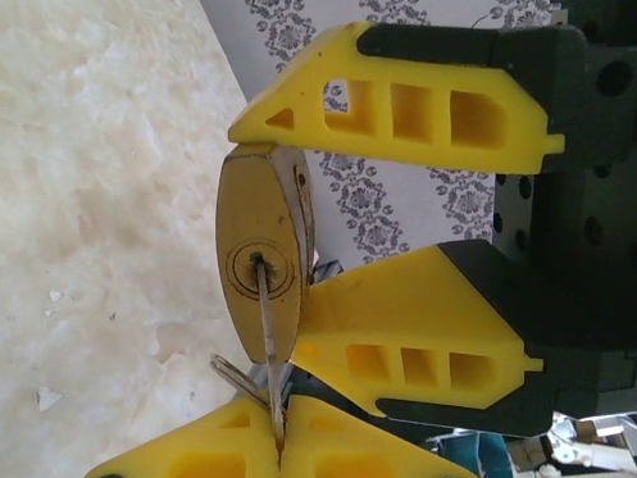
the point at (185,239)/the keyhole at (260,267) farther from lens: The point at (185,239).
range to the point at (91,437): 10.5 inches.
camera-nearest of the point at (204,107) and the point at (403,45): The point at (403,45).
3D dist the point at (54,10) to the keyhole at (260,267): 14.1 inches.
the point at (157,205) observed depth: 15.5 inches.
